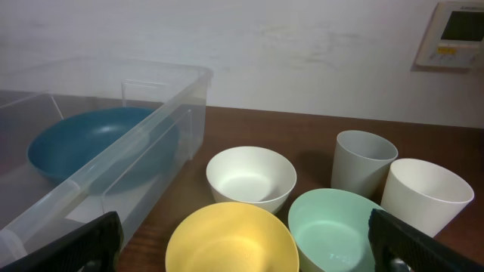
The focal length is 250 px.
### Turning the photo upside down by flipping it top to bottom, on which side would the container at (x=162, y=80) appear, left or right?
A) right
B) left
B) left

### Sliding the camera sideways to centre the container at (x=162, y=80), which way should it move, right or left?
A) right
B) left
B) left

